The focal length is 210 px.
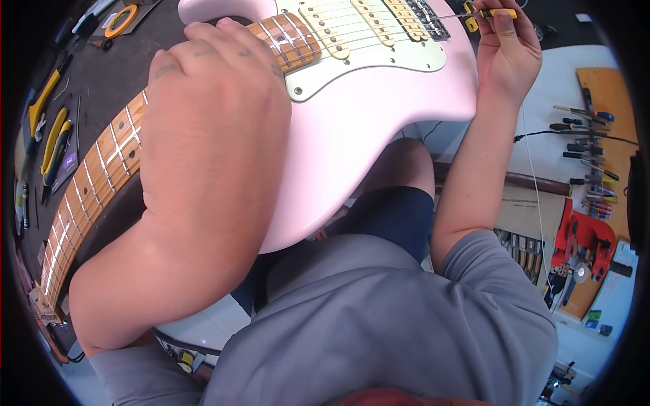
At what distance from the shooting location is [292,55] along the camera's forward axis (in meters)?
0.121

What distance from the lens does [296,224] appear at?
153 millimetres

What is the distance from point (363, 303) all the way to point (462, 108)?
0.871ft

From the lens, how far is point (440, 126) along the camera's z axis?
0.955m

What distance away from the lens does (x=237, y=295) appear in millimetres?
396

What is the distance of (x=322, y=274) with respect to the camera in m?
0.310

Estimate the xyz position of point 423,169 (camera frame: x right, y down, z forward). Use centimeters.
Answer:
(24.9, -8.5, 49.9)

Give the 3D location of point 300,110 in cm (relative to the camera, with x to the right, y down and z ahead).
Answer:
(-2.1, -6.6, 13.9)

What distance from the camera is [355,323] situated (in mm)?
182

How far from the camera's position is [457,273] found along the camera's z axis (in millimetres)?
220

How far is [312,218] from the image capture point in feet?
0.515

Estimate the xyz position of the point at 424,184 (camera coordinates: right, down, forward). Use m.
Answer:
(0.243, -0.043, 0.488)

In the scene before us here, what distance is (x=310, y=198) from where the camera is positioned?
0.153 metres
